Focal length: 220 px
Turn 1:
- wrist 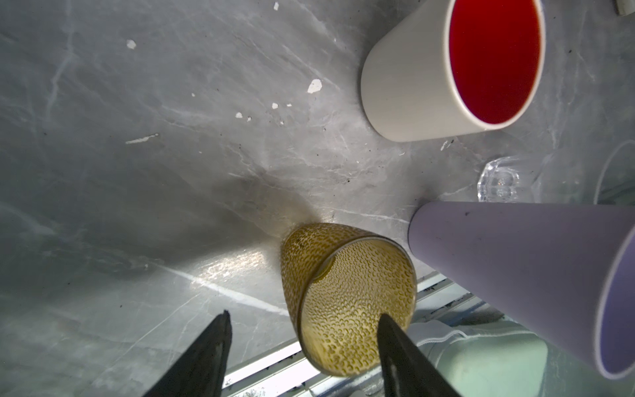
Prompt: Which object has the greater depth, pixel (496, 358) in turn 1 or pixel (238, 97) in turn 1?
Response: Pixel (496, 358) in turn 1

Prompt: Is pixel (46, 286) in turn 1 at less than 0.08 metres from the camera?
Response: Nope

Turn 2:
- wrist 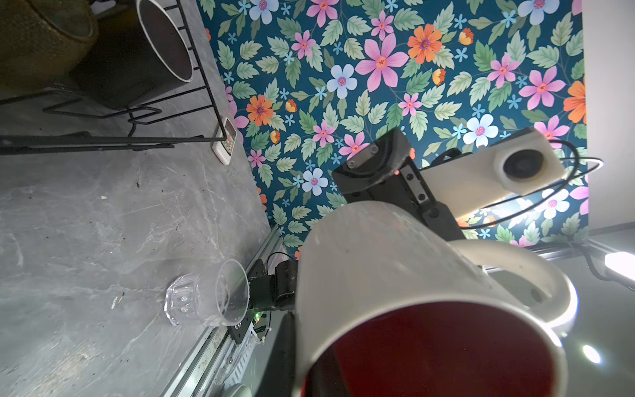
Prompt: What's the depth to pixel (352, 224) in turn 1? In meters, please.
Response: 0.202 metres

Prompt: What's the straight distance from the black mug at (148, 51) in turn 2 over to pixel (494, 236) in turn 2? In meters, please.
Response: 0.935 metres

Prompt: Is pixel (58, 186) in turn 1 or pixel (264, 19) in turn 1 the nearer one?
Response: Pixel (58, 186) in turn 1

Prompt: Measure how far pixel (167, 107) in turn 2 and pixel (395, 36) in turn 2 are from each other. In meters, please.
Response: 0.605 metres

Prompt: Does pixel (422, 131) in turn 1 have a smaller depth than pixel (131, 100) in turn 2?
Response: Yep

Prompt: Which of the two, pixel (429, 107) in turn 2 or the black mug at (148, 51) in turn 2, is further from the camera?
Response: Pixel (429, 107) in turn 2

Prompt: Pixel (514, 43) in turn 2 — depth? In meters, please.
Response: 0.581 metres

